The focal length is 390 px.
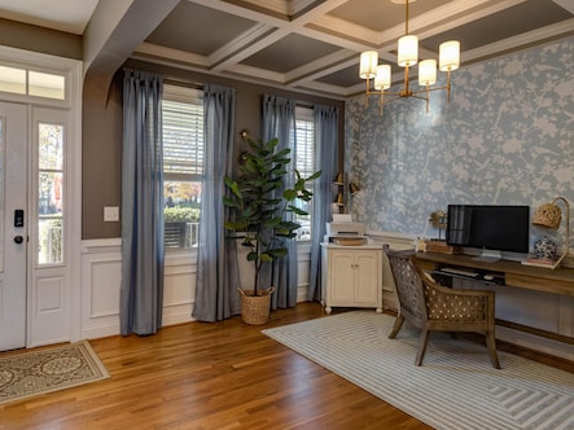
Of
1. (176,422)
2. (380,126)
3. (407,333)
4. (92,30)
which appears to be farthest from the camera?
(380,126)

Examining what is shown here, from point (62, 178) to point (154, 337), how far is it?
5.48ft

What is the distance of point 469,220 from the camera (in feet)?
12.8

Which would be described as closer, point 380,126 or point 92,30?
point 92,30

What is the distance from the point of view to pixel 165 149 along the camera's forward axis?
12.2 ft

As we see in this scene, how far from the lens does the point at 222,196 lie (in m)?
3.97

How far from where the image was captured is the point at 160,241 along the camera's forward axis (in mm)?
3586

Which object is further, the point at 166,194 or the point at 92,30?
the point at 166,194

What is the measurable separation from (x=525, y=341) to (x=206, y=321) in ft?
9.60

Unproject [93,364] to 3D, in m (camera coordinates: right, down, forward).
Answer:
(-1.49, 1.15, 2.85)

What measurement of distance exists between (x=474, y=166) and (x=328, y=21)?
6.71 feet

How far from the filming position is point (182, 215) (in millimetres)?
3910

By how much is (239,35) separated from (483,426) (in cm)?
328

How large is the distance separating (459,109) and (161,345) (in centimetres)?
367

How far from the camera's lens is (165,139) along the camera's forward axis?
3.73m

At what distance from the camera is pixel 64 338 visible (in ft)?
10.5

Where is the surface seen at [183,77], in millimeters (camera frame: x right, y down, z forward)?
(-1066, -1409, 3772)

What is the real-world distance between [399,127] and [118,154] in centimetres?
312

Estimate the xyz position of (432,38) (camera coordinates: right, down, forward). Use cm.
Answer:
(123, -153, 347)

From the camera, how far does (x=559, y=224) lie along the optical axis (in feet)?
11.4

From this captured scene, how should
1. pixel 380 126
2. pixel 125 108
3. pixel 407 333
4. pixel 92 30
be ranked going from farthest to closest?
pixel 380 126
pixel 407 333
pixel 125 108
pixel 92 30

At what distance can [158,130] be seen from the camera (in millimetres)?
3540

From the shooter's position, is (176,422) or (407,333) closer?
(176,422)
